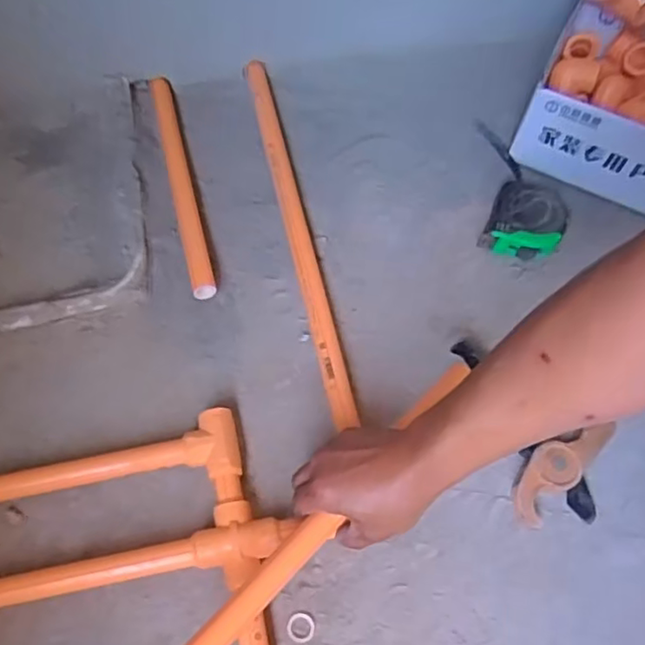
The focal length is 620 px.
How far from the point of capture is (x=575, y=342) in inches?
15.15

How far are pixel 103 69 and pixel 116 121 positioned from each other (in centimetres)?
6.4

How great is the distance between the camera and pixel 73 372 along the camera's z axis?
0.64 meters

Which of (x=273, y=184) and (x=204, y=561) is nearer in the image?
(x=204, y=561)

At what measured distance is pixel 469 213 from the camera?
0.76 meters

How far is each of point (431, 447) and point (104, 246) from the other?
452 mm

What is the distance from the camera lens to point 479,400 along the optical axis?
17.17 inches

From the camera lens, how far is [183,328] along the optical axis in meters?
0.67

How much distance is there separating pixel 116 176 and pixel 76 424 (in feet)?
1.00

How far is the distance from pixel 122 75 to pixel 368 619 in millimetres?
691

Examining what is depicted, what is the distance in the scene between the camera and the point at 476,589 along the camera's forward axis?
56.4 centimetres

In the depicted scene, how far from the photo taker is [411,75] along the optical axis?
2.920 feet

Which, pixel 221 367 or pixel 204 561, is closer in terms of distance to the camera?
pixel 204 561

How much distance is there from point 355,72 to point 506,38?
221 millimetres

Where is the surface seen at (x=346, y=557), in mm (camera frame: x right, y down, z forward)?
(22, 222, 567)

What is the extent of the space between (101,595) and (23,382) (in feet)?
0.80

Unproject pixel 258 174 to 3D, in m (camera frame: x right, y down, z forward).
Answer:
(-0.081, -0.176, 0.781)

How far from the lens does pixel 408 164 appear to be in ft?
2.60

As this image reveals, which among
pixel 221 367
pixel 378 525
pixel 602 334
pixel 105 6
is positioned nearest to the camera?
pixel 602 334

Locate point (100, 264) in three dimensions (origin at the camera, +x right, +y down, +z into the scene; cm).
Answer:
(-25.3, -6.4, 69.9)

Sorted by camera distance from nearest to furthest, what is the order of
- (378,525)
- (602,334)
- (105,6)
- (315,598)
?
(602,334) < (378,525) < (315,598) < (105,6)

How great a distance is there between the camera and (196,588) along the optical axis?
55.0 centimetres
